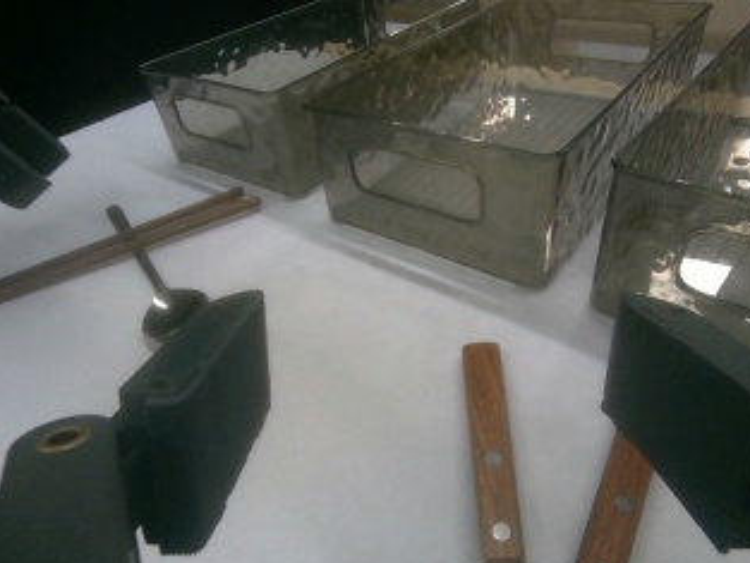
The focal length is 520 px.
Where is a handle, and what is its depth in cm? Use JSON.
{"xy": [501, 537], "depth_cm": 16.3}
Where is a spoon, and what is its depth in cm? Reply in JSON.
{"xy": [176, 303], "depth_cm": 26.9}
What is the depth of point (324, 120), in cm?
28.6
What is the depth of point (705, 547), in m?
0.17
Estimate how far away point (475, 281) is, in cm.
27.9
